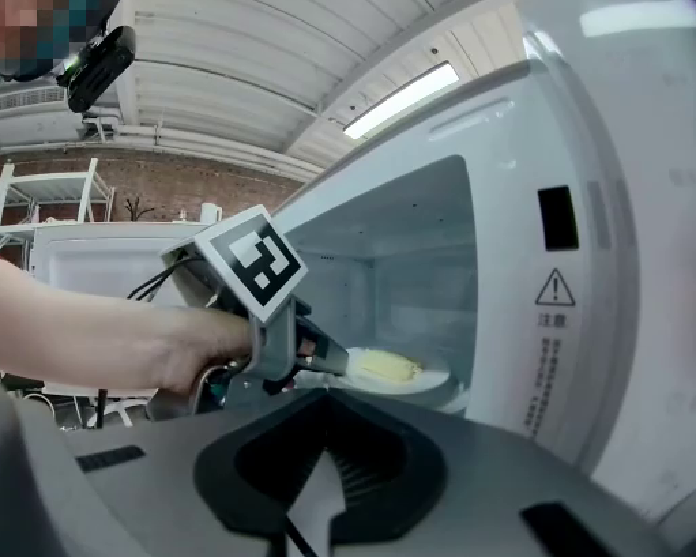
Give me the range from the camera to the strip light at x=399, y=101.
About 134.4 cm
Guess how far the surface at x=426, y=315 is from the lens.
About 35.9 cm
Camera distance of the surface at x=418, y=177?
About 9.8 cm
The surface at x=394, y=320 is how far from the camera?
About 40.9 cm
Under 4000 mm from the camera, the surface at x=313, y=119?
Yes
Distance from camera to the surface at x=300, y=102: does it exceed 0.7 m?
Yes
